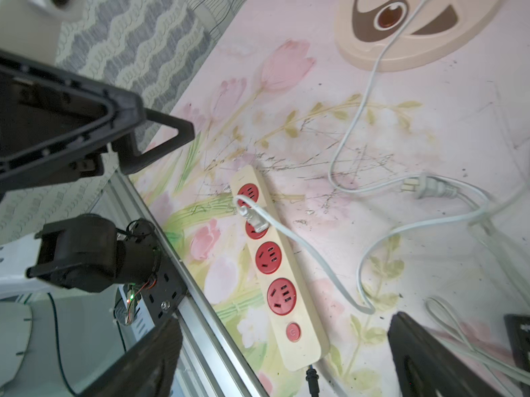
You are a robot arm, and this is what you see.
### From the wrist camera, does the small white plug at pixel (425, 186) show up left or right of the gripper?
right

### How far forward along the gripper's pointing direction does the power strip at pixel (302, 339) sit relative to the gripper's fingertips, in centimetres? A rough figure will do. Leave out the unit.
9

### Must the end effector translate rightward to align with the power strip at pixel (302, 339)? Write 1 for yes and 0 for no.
1

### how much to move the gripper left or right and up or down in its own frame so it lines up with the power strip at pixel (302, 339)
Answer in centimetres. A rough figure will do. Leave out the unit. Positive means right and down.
(2, 14)

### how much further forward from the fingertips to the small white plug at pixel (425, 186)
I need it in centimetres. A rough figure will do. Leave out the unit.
16

